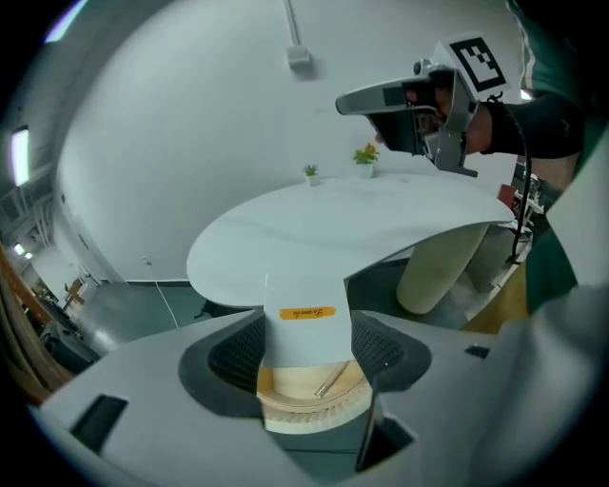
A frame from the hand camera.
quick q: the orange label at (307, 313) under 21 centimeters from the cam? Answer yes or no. Yes
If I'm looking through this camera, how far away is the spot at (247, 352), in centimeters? Around 6.5 centimeters.
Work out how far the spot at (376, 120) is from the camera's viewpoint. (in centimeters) Around 13.8 centimeters.
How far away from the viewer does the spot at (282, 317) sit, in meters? Somewhere near 0.091 meters.
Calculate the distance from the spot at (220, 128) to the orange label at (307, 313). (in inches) It's about 32.7 inches.
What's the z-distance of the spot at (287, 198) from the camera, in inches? Maybe 21.1 inches.
